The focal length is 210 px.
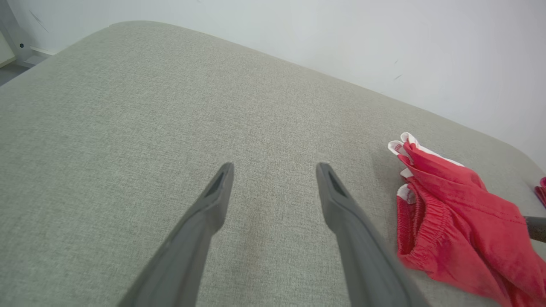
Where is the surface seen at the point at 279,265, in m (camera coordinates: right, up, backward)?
(0.006, -0.092, -0.161)

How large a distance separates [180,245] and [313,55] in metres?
0.580

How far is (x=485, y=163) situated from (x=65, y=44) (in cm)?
108.9

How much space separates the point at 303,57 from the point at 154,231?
54.0 cm

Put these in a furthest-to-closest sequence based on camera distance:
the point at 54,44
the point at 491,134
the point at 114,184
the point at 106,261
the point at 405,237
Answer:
the point at 491,134 > the point at 54,44 > the point at 405,237 > the point at 114,184 > the point at 106,261

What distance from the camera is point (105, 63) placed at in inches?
10.14

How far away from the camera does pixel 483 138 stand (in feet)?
1.488

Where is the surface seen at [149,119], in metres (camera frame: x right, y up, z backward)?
(-0.125, 0.028, -0.210)

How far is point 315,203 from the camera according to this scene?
198mm

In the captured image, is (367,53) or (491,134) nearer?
(367,53)

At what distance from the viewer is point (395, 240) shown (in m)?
0.197

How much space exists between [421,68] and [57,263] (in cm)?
74.8

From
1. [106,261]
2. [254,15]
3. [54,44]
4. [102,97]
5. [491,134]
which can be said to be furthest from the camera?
[491,134]

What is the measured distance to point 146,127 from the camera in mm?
204

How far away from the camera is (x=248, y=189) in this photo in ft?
0.620

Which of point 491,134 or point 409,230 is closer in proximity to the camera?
point 409,230

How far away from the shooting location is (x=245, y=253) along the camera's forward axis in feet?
0.522

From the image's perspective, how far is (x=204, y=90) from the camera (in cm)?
26.0

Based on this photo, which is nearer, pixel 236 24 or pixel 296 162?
pixel 296 162

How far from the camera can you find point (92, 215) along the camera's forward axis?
147mm

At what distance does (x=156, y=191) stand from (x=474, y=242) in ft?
0.921

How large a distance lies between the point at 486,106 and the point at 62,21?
1.274 m

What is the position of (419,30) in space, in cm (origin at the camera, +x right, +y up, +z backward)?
(36.0, 28.4, -48.6)
